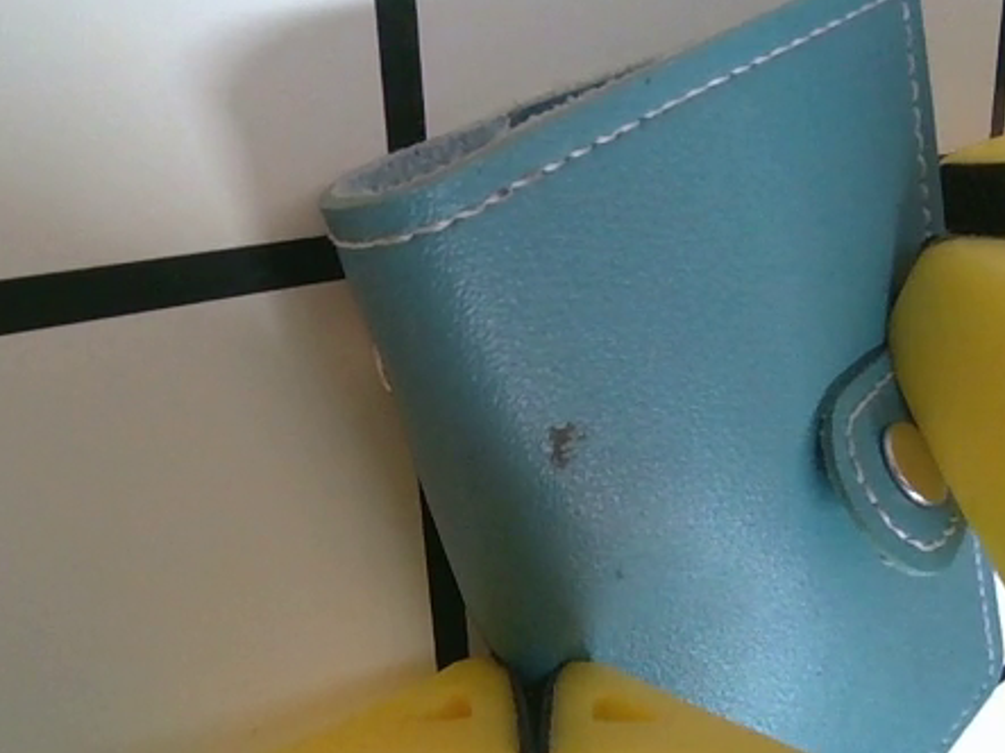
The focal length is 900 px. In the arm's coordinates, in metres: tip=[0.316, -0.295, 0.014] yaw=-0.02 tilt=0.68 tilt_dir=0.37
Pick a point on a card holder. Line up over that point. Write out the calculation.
Card holder: pixel (663, 395)
Spot straight below the gripper: (499, 676)
Gap right in the picture: about 0.007 m
Gap up in the picture: about 0.034 m
Picture right, in the arm's axes = (cos(yaw), sin(yaw)) = (cos(-0.02), sin(-0.02)) = (1.000, -0.020)
Picture up, in the arm's axes = (-sin(yaw), cos(yaw)) = (0.020, 1.000)
Move = gap right * picture right + gap up * picture up = 0.007 * (1.000, -0.020) + 0.034 * (0.020, 1.000) = (0.008, 0.034) m
Target = tip + move = (0.316, -0.295) + (0.008, 0.034) = (0.324, -0.261) m
Length of the move = sqrt(0.008^2 + 0.034^2) = 0.035 m
Lined up already (within 0.02 m)? 0.035 >= 0.02, so no
